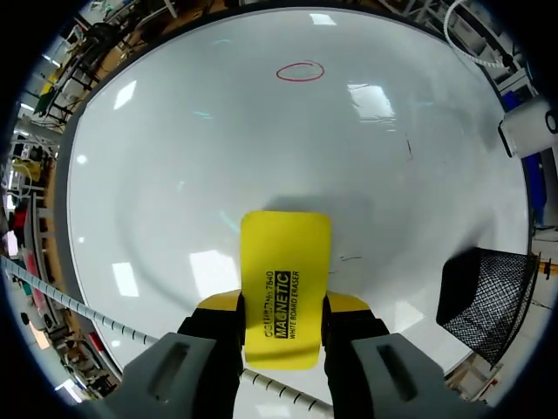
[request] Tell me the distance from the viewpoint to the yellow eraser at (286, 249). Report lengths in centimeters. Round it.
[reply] Looks like 9 cm.
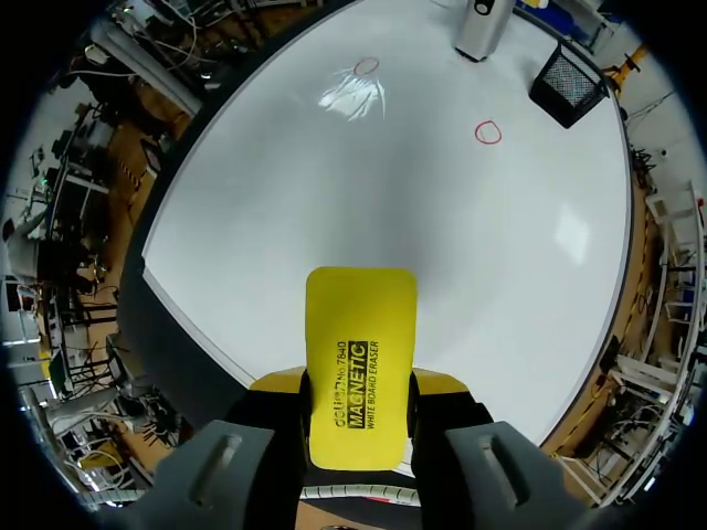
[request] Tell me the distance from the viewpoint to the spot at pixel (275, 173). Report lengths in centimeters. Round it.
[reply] Looks like 21 cm.
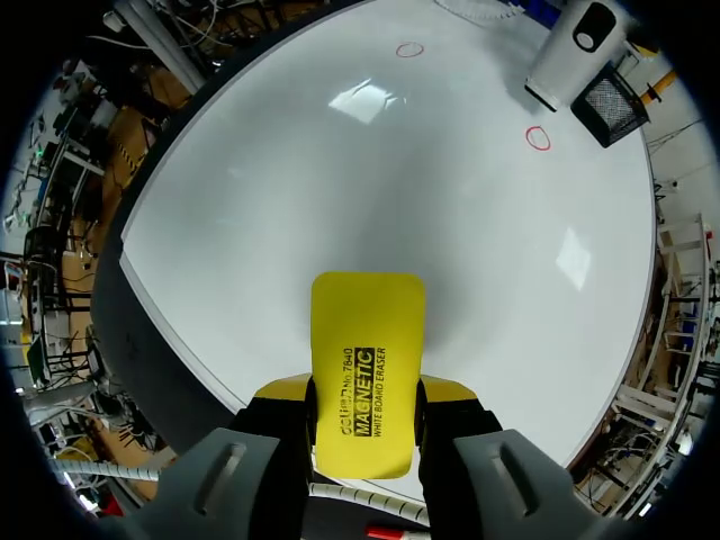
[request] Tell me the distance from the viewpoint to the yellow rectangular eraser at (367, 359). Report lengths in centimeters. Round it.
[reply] Looks like 9 cm.
